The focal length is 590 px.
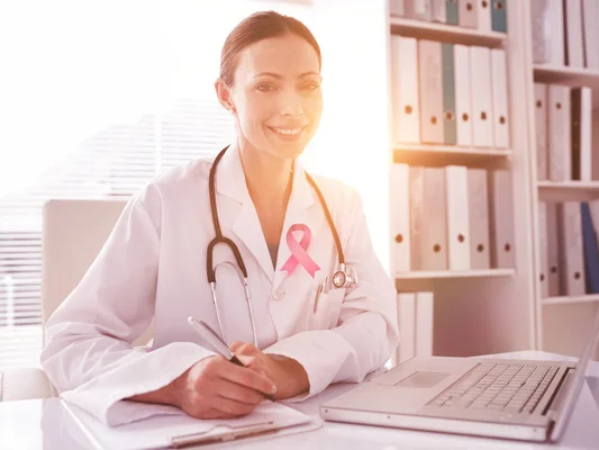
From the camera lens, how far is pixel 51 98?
2.27 metres

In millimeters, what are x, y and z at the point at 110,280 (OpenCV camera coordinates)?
(-333, 98, 1056)

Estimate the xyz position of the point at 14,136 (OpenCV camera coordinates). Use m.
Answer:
(-1.05, -0.33, 2.21)

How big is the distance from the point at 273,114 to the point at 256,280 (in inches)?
13.2

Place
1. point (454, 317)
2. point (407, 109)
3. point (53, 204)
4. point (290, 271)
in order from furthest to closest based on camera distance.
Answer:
point (454, 317)
point (407, 109)
point (53, 204)
point (290, 271)

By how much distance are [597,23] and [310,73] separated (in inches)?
58.9

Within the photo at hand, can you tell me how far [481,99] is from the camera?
6.51 ft

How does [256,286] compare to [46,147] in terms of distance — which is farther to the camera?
[46,147]

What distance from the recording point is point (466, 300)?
2.22 m

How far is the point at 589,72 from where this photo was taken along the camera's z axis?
211 centimetres

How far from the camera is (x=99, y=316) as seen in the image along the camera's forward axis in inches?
40.0

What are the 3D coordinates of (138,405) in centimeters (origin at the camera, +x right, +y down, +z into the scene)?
(-19, 22, 72)

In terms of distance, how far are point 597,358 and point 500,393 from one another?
2136 millimetres

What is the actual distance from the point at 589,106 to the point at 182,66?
1574mm

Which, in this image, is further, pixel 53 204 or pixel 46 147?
pixel 46 147

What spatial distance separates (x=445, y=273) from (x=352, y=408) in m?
1.30

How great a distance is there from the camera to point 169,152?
249 cm

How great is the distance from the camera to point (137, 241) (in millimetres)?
1118

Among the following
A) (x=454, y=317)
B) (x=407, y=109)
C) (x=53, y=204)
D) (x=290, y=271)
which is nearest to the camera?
(x=290, y=271)

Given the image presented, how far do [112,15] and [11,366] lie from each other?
1385 mm

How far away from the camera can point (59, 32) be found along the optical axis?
7.48ft

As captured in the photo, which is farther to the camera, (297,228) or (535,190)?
(535,190)

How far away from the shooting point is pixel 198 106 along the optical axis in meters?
2.51
